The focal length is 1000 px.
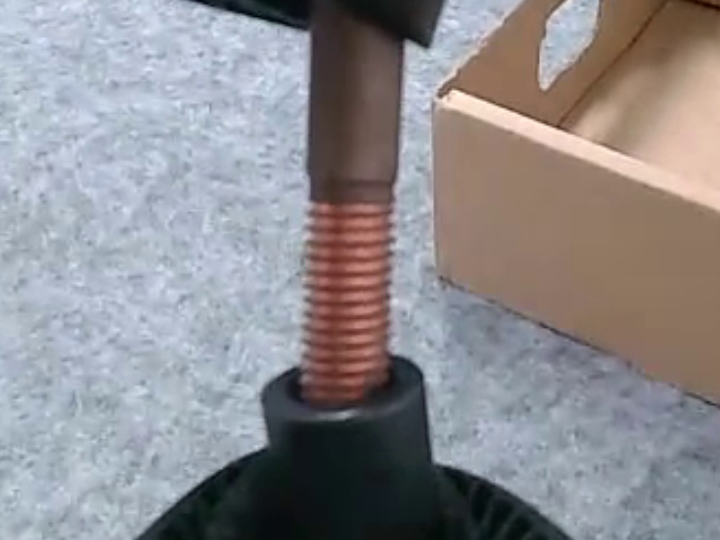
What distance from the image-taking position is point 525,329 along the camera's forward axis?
0.911 feet

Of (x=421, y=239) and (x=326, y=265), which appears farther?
(x=421, y=239)

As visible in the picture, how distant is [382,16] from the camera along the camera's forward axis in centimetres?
10.4

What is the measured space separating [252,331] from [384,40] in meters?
0.185

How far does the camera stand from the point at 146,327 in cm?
29.2

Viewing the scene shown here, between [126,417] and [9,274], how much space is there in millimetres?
71

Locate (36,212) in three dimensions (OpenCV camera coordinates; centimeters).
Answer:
(-10.4, -1.8, 33.0)

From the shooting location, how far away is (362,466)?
0.112 metres

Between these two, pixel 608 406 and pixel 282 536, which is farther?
pixel 608 406

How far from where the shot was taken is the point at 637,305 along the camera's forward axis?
250 mm

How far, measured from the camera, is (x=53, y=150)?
352 millimetres

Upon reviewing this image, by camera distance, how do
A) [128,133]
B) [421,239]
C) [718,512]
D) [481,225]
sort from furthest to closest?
1. [128,133]
2. [421,239]
3. [481,225]
4. [718,512]

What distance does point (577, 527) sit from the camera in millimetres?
234

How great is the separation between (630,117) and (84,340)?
195 millimetres

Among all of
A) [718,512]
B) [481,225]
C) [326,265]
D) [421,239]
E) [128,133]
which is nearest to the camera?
[326,265]

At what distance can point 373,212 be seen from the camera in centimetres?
11.1

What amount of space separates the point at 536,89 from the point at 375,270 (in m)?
0.217

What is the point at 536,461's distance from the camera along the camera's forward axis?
24.8 cm

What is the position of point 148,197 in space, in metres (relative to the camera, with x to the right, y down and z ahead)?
(-0.068, -0.023, 0.331)

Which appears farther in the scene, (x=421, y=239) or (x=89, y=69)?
(x=89, y=69)

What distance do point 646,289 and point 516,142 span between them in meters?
0.049

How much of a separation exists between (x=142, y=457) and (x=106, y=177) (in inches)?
4.51

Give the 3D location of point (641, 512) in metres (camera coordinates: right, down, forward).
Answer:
(0.068, 0.059, 0.235)
